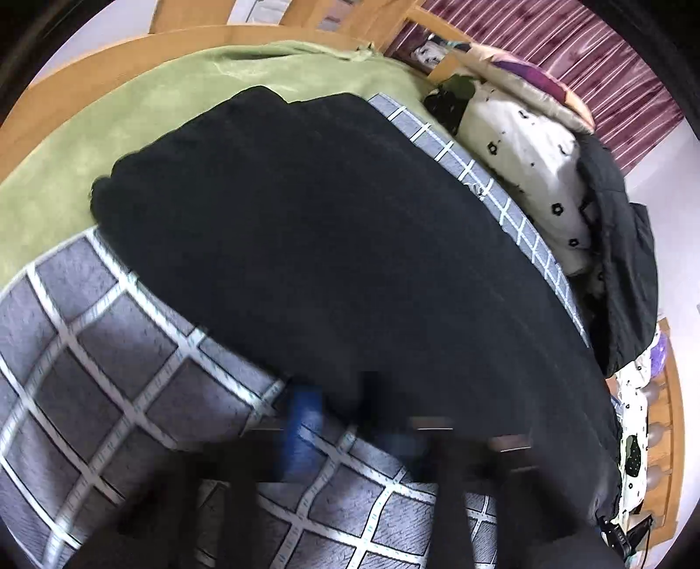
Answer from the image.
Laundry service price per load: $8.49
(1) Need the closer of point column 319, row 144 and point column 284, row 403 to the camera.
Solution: point column 284, row 403
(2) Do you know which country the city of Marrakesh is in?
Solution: Marrakesh is in Morocco.
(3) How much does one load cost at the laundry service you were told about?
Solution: $8.49 per load
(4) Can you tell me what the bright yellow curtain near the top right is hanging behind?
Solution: The curtain there is pinkish-red rather than yellow, and it hangs behind the pillows.
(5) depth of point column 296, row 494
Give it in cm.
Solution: ~9.0 centimetres
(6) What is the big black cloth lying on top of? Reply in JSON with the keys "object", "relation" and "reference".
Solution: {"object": "black cloth", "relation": "on", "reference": "checked bedsheet"}
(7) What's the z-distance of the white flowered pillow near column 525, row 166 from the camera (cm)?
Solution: ~35.4 centimetres
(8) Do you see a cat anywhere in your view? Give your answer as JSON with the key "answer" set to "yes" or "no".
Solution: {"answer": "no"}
